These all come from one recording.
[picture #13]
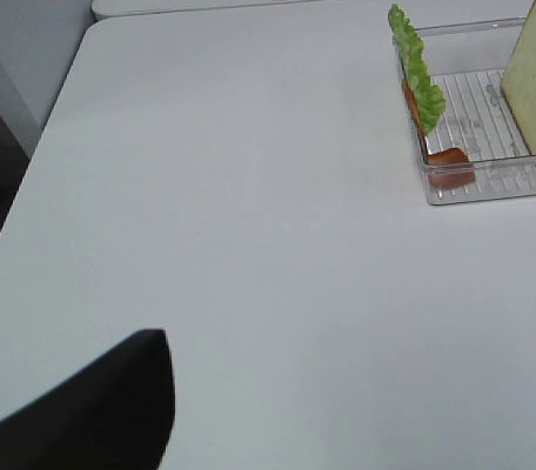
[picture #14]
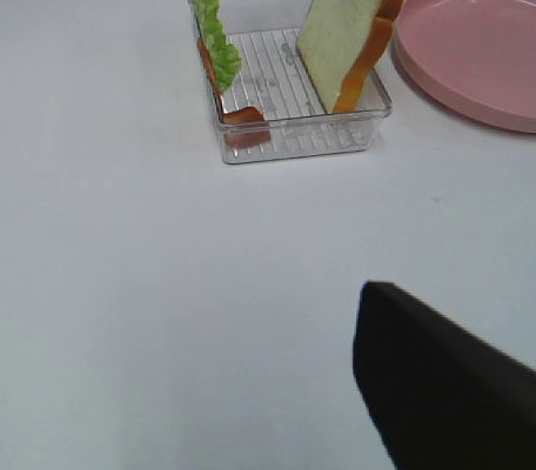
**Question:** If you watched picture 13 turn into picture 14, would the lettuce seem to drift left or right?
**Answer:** left

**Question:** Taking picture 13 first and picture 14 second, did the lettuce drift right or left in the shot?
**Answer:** left

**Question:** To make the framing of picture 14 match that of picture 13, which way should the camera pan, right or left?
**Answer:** left

